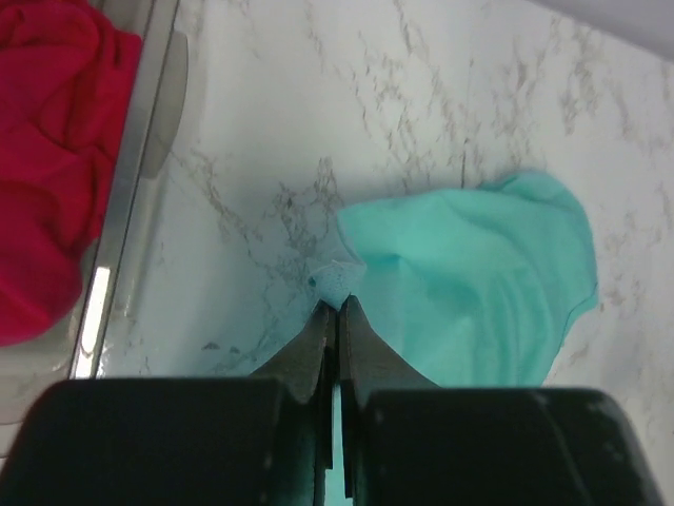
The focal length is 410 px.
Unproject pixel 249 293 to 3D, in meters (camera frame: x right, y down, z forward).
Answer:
(-0.081, 0.033, 0.354)

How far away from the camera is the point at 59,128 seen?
0.235 metres

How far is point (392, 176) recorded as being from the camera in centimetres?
40.2

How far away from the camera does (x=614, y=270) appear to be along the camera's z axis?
1.738 ft

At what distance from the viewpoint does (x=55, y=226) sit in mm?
247

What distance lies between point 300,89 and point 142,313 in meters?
0.231

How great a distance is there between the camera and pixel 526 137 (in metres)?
0.465

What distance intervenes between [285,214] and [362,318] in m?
0.254

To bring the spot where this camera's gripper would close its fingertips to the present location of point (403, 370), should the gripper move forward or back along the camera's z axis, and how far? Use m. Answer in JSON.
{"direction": "back", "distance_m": 0.065}

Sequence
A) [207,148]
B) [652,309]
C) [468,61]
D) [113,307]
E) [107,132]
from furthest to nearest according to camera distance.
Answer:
[652,309] > [468,61] > [207,148] > [113,307] > [107,132]

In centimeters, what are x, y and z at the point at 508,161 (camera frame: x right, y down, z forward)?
(18.4, -10.3, 45.7)

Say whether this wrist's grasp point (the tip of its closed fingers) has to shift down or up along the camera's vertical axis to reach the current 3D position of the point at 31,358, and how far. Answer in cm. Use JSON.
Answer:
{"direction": "down", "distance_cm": 5.7}

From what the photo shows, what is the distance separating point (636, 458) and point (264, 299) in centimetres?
34.1

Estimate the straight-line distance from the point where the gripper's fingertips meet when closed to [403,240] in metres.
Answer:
0.217

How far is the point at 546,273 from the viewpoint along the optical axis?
17.87 inches

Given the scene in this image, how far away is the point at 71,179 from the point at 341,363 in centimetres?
23.4

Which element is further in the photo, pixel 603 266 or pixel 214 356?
pixel 603 266

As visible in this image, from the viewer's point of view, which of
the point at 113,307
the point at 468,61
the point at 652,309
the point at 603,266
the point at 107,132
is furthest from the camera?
the point at 652,309

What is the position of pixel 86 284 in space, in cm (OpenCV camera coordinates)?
(-17.4, 2.0, 27.8)

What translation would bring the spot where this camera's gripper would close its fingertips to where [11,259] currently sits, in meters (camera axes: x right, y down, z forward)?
(-0.181, -0.016, 0.076)

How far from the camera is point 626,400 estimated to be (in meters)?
0.549

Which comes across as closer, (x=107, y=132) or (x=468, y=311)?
(x=107, y=132)

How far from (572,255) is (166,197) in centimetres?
42.5

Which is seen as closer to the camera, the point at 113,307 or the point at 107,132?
the point at 107,132

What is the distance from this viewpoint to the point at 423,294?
405 mm

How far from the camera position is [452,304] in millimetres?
419

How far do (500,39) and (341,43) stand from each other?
191 mm
